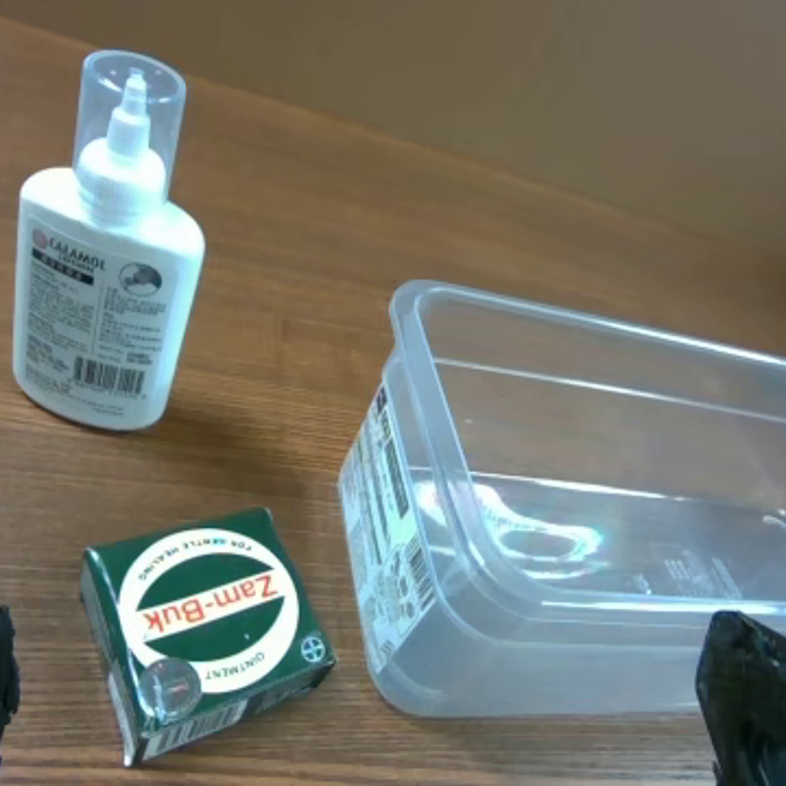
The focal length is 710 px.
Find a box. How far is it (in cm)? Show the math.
Position in the image: (201, 621)
Edges: (102, 658), (310, 605)
Size in the image = √((310 − 102)² + (658 − 605)²) = 215 px
True size ≈ 6.4 cm
Depth = focal length × true size / size in the image = 710 × 6.4 / 215 = 21.1 cm
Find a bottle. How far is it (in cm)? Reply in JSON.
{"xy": [110, 243], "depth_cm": 22.5}
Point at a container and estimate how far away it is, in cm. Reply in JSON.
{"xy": [618, 479], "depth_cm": 36.3}
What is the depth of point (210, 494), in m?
0.282
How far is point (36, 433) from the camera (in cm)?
27.3
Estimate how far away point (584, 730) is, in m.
0.266
